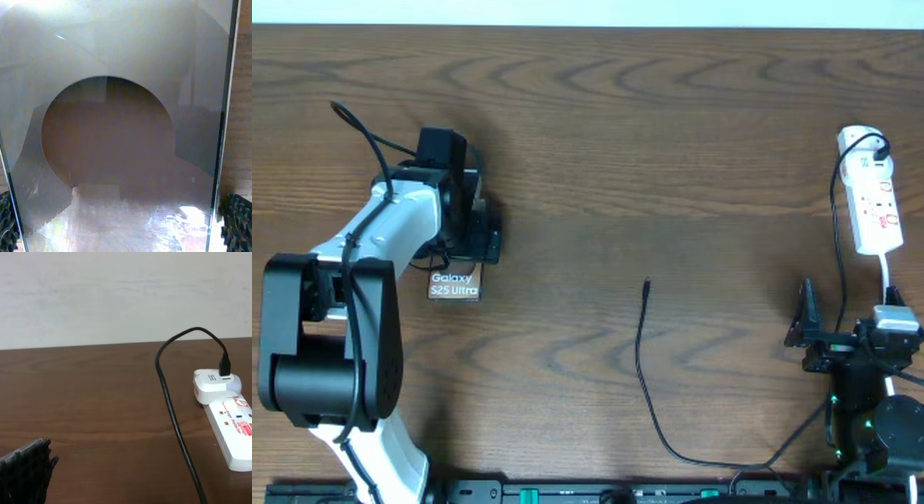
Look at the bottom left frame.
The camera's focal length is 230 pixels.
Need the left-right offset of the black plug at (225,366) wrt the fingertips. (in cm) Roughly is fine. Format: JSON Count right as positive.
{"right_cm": 10}

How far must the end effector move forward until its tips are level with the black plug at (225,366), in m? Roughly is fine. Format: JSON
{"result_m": 0.25}

